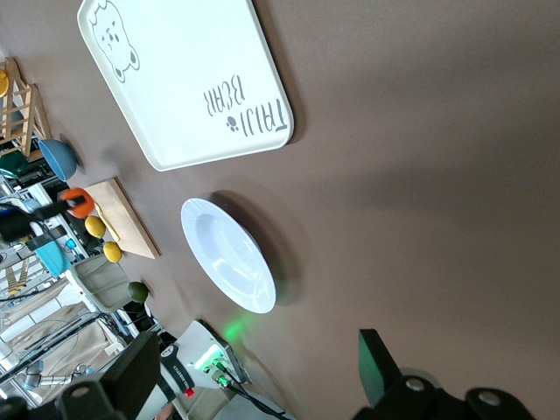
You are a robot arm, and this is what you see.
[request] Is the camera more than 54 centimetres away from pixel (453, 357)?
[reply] No
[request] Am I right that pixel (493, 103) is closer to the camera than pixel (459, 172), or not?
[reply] Yes
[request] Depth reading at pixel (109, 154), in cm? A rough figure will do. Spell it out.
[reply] Seventy-nine centimetres
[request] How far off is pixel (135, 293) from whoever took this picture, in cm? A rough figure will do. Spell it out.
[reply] One hundred twenty-eight centimetres
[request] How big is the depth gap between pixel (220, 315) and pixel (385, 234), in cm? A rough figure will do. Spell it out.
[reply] Fifty centimetres
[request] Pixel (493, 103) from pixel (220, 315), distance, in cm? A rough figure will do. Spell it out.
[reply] Seventy-six centimetres
